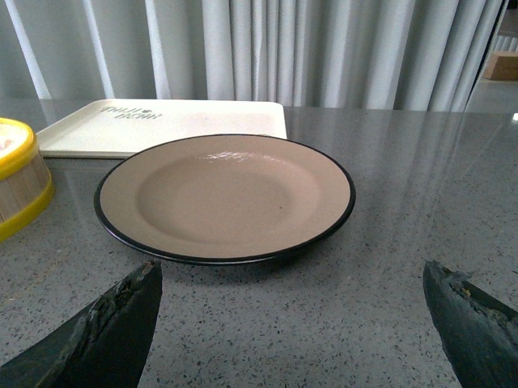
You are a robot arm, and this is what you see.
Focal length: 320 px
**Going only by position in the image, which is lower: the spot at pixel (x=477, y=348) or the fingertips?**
the spot at pixel (x=477, y=348)

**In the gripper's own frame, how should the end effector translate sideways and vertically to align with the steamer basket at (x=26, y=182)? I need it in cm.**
left by 23.2; down by 7.0

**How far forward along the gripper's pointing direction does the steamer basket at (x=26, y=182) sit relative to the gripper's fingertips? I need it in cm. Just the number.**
19.6

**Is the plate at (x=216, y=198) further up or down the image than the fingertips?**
up

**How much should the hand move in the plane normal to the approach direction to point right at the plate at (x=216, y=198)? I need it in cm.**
left by 5.1; down by 9.1

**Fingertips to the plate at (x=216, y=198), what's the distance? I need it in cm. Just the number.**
22.7

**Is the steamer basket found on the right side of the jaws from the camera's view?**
no

